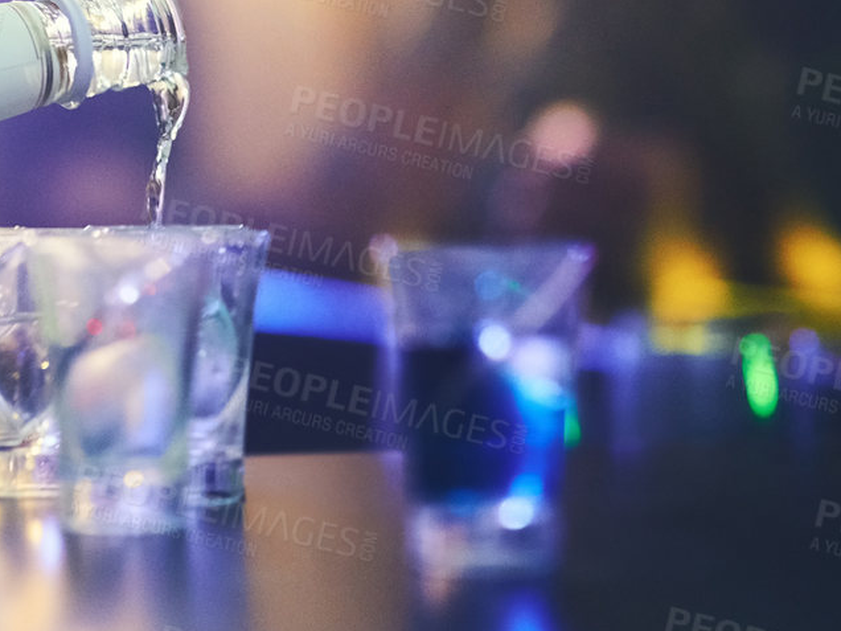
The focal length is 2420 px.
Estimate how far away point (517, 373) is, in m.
0.530
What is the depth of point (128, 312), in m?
0.585
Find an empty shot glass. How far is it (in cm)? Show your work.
Location: (483, 400)
Endpoints: (478, 574), (487, 244)
Size in pixels = √((487 − 478)² + (574 − 244)²) = 330 px
Physical size ≈ 7.2 cm
Depth = focal length × physical size ÷ size in pixels = 2420 × 7.2 ÷ 330 = 52.8 cm
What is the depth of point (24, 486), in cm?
62.8
